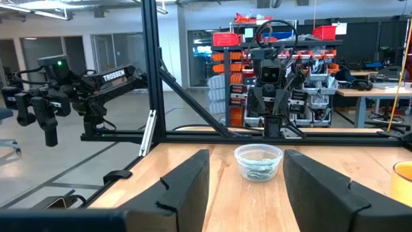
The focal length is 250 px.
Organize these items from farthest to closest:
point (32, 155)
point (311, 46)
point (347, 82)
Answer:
point (32, 155) → point (347, 82) → point (311, 46)

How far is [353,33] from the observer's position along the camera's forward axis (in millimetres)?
4152

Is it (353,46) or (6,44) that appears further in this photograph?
(6,44)

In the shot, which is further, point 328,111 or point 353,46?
point 353,46

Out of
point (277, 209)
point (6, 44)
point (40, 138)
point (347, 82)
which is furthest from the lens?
point (6, 44)

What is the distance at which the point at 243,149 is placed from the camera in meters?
0.550

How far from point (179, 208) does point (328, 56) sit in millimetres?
2285

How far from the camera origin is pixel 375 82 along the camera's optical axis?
227.4 cm

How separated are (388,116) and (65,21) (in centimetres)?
634.7

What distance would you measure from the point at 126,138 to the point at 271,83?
0.506 m

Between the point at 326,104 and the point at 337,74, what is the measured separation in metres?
0.416

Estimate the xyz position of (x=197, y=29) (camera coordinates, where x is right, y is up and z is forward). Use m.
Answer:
(-0.187, 1.847, 5.307)

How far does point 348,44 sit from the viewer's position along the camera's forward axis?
415.9cm

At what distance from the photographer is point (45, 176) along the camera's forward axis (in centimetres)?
259.4

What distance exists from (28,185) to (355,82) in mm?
3241

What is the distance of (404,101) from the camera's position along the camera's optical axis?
3382mm

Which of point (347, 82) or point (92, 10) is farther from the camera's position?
point (92, 10)

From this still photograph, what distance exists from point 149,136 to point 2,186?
252.8cm

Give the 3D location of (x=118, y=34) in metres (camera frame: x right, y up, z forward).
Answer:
(-1.886, 1.765, 5.451)

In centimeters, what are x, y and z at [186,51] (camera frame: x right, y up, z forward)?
(-40.7, 140.2, 543.8)

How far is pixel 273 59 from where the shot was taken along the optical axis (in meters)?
0.600

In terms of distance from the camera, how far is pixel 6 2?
507.5 cm

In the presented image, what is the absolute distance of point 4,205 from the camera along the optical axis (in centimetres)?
210.3
